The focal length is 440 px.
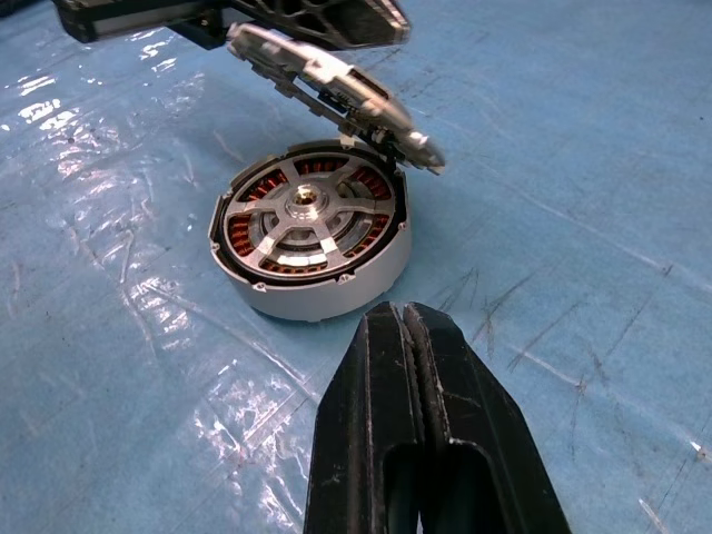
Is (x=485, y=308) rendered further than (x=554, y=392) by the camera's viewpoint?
Yes

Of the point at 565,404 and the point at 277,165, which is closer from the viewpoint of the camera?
the point at 565,404

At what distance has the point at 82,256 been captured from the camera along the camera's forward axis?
9.89 inches

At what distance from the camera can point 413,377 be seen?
7.2cm

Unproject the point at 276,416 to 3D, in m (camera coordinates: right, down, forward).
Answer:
(-0.029, 0.058, 0.174)

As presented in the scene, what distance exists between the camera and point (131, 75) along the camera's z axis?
402 mm

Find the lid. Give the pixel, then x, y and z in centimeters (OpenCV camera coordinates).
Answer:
(335, 90), at (-0.5, -6.0, 14.8)

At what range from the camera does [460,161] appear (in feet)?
0.821

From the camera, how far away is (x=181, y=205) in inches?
10.48

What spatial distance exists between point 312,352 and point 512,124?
183mm

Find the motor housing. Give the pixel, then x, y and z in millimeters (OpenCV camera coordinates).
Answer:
(324,294), at (-10, 10, 176)

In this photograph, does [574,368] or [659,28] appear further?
[659,28]

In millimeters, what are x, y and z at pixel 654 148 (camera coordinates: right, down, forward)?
(162, -65, 232)

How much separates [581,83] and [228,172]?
23.1 cm

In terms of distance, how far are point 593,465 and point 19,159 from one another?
1.355ft

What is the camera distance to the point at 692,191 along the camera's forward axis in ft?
0.687

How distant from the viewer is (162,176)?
0.947 ft

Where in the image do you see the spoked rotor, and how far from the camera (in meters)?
(303, 223), 0.192 meters

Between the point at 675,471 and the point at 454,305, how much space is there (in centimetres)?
9.3

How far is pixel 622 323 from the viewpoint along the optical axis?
17.5 cm
